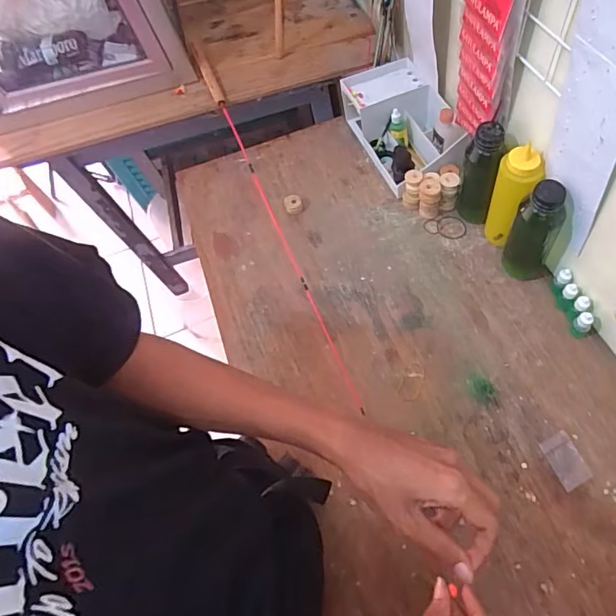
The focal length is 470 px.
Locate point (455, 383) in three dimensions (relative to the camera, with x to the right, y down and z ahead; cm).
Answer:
(20.4, 9.8, 64.3)

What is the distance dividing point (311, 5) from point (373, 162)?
437 millimetres

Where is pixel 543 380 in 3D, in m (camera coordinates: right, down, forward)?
(0.324, 0.097, 0.623)

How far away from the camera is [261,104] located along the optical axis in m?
0.871

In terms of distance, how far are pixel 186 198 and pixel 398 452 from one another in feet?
2.096

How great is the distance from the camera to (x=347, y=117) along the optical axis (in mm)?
876

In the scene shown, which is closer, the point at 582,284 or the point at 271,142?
the point at 582,284

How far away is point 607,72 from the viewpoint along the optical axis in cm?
37.4

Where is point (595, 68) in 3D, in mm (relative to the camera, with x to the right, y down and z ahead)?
(284, -237, 386)

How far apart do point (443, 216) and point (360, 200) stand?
153 mm

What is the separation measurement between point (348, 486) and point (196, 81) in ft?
2.407

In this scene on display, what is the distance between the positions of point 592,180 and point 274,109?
64.1cm

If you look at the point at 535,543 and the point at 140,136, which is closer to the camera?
the point at 535,543

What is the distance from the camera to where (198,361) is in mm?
445

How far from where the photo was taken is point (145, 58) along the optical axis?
828 mm

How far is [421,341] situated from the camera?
67.6 centimetres

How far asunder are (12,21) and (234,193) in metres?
0.477

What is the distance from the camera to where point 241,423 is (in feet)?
1.400

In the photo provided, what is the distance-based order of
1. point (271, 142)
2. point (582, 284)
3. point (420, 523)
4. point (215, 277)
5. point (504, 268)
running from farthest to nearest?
point (271, 142), point (215, 277), point (504, 268), point (582, 284), point (420, 523)

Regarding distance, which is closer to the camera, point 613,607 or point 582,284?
point 613,607

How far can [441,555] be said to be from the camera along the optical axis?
39.0cm

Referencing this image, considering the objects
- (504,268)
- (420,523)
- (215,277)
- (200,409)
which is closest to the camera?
(420,523)

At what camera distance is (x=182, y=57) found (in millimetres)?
838
